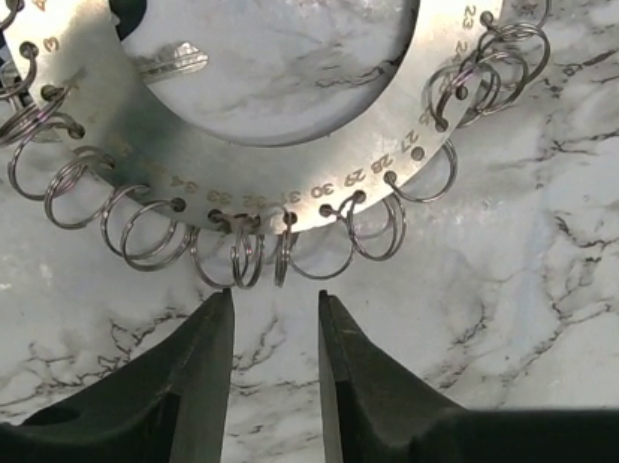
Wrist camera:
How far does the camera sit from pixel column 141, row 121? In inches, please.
6.4 in
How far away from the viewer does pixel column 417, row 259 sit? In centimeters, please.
20.3 cm
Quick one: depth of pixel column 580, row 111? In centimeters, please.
20.2 cm
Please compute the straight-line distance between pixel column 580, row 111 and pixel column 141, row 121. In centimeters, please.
14.6 cm
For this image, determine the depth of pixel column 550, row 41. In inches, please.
7.5 in
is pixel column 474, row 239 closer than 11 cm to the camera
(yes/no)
No
